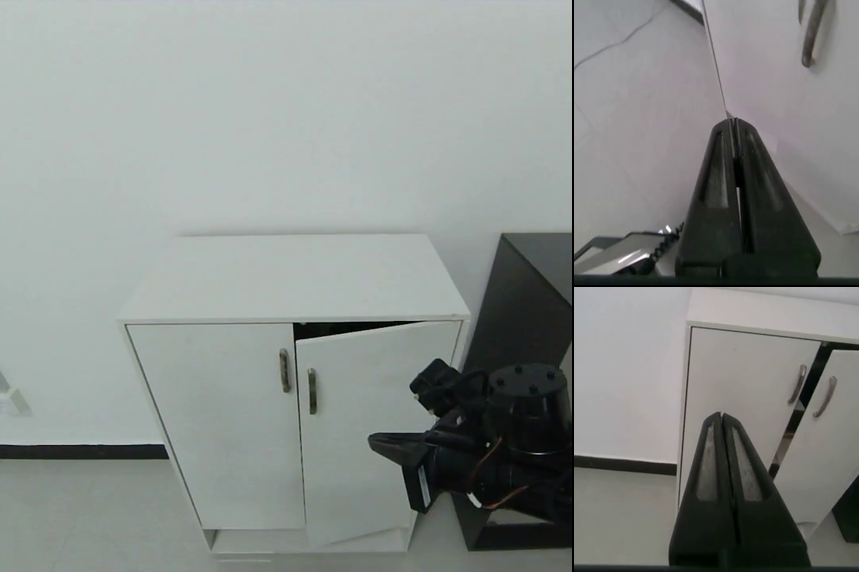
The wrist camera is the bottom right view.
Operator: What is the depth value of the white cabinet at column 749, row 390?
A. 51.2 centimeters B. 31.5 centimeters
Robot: A.
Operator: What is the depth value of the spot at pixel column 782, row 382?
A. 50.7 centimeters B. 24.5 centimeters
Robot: A.
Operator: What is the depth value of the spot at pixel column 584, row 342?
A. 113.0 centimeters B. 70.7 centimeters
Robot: B.
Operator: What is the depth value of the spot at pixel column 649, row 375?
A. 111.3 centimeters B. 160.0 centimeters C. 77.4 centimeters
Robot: C.
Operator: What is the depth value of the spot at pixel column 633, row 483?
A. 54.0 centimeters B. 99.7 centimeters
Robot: B.
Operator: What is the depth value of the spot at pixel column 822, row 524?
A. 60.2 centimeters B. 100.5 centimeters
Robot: B.
